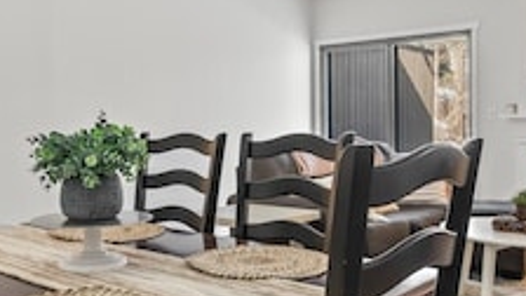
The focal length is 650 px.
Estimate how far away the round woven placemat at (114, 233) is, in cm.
192.4
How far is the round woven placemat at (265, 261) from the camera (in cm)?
156.4
